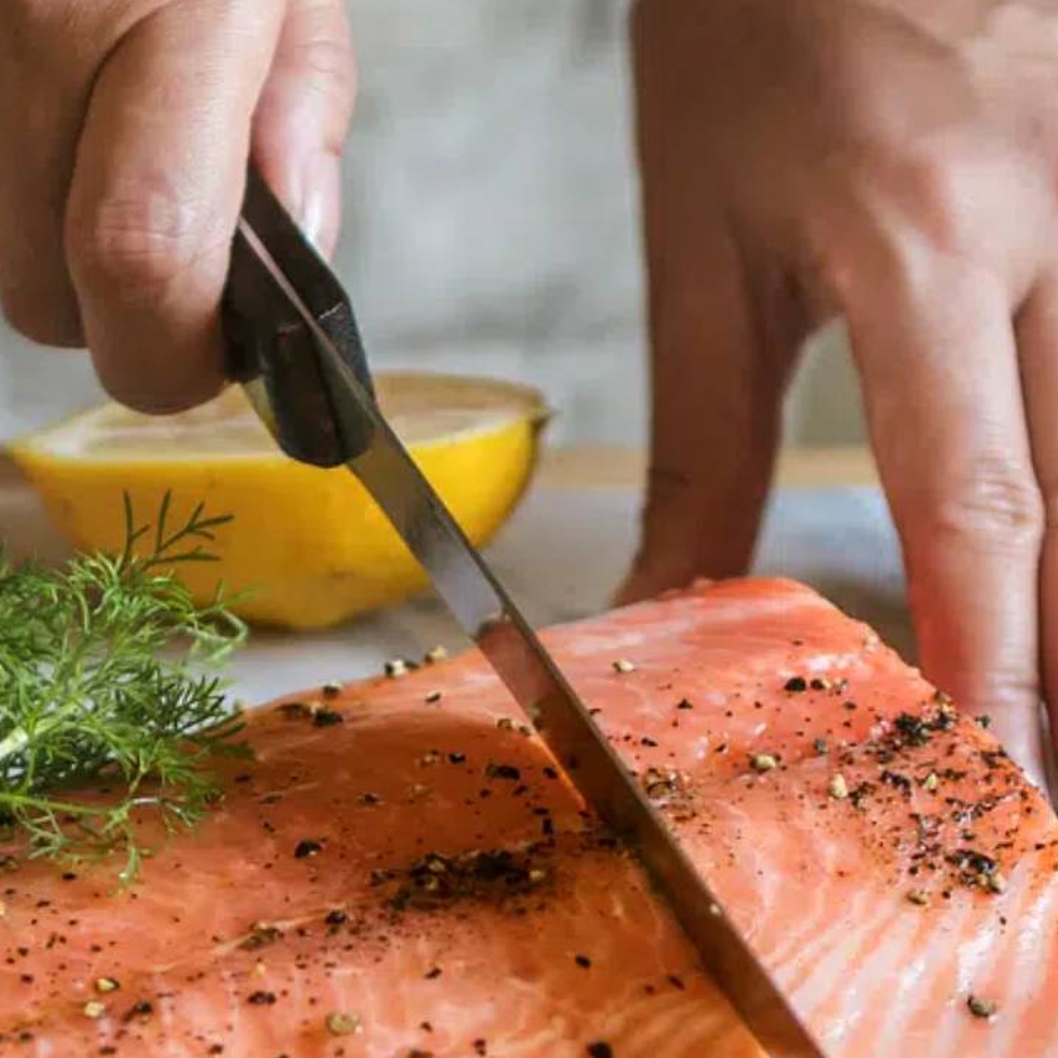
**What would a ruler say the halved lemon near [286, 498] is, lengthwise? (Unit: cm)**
About 8.4 cm

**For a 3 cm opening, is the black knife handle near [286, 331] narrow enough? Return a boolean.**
True

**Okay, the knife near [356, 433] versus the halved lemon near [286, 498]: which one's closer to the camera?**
The knife

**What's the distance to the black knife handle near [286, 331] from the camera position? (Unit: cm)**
About 49.1 cm

